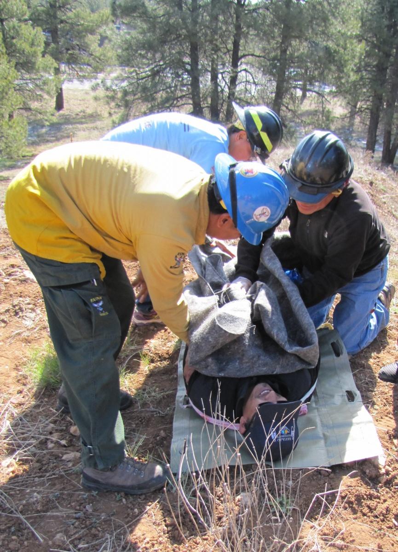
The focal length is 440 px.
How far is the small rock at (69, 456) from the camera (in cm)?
238.3
